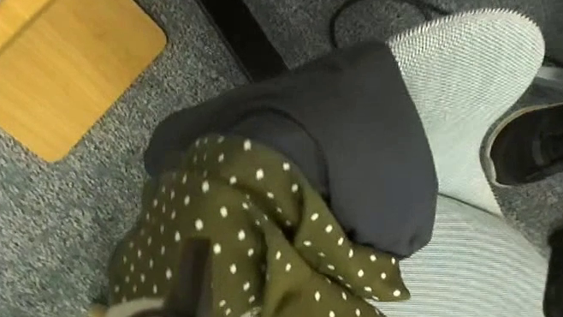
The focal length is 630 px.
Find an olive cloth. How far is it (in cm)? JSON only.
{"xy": [297, 277], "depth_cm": 34.7}
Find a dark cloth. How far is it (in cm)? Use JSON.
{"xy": [331, 114], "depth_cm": 32.2}
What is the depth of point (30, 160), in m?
1.059
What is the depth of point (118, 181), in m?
1.096
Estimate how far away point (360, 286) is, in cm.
37.2
